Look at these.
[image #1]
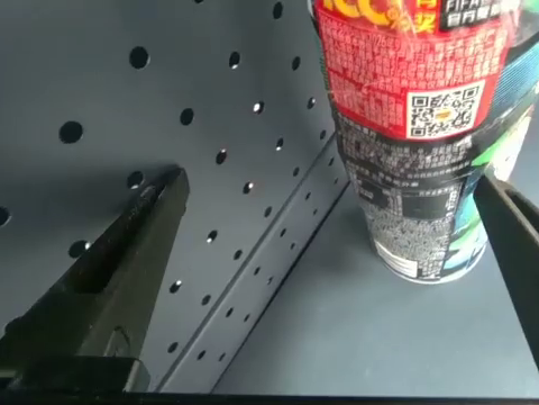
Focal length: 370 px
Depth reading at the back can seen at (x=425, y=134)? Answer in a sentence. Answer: From the look of it, the back can seen at (x=425, y=134) is 9.6 cm from the camera.
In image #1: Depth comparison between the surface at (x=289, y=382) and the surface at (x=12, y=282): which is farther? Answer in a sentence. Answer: Of the pair the surface at (x=289, y=382) and the surface at (x=12, y=282), the one farther out is the surface at (x=289, y=382).
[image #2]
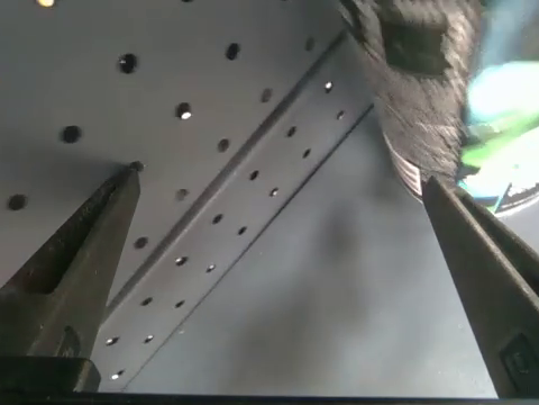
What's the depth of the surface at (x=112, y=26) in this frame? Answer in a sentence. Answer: The scene depth at the surface at (x=112, y=26) is 9.1 cm.
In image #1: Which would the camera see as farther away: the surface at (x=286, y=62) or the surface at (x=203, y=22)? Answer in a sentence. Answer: Comparing the surface at (x=286, y=62) with the surface at (x=203, y=22), the object at greater depth is the surface at (x=286, y=62).
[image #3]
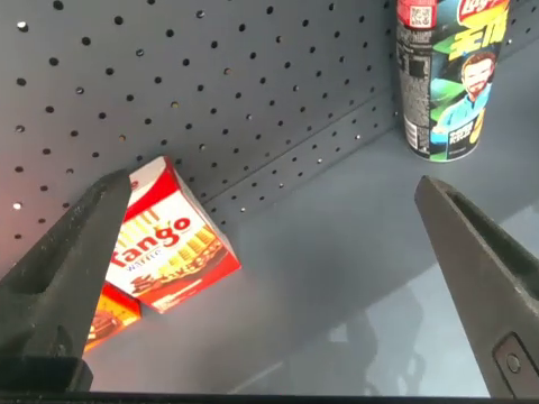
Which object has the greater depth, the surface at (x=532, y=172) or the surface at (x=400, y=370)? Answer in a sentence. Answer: Comparing the surface at (x=400, y=370) and the surface at (x=532, y=172), the more distant object is the surface at (x=532, y=172).
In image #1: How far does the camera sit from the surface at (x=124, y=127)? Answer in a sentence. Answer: The z-distance from the camera to the surface at (x=124, y=127) is 10.7 cm.
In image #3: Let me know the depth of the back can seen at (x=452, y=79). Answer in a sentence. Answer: From where the picture was taken, the back can seen at (x=452, y=79) is about 31.8 cm away.
